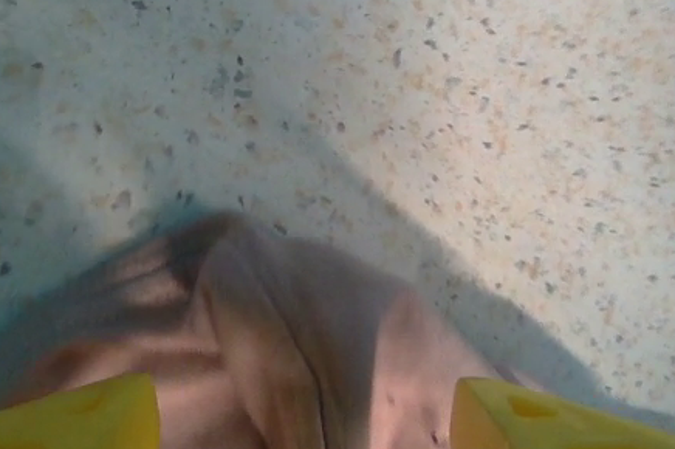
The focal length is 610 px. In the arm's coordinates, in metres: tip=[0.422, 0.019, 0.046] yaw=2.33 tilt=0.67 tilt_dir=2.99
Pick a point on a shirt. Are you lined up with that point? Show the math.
Shirt: at (267, 325)
Spot straight below the gripper: (279, 390)
Offset right in the picture ≈ 0.000 m
Offset up in the picture ≈ 0.009 m
Picture right, in the arm's axes = (cos(yaw), sin(yaw)) = (cos(2.33), sin(2.33)) = (-0.688, 0.725)
Picture up, in the arm's axes = (-sin(yaw), cos(yaw)) = (-0.725, -0.688)
Move = offset right × picture right + offset up × picture up = 0.000 × (-0.688, 0.725) + 0.009 × (-0.725, -0.688) = (-0.007, -0.006) m
New position = tip + move = (0.422, 0.019) + (-0.007, -0.006) = (0.415, 0.013) m
Length of the move = √((-0.007)² + (-0.006)²) = 0.009 m
Lined up (within 0.02 m)? 0.009 < 0.02, so yes
